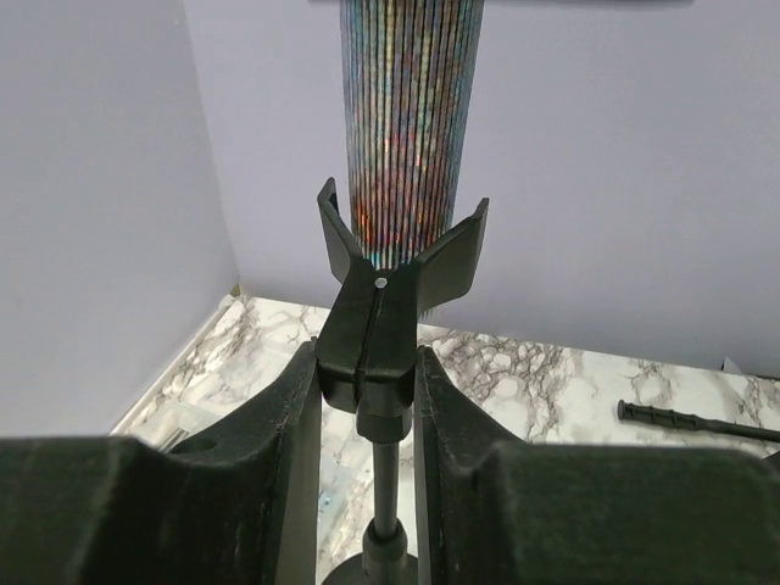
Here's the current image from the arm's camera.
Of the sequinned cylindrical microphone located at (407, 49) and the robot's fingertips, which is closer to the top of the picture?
The sequinned cylindrical microphone located at (407, 49).

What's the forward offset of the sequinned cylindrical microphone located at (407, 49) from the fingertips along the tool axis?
4.3 cm.

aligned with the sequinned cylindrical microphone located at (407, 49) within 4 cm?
no

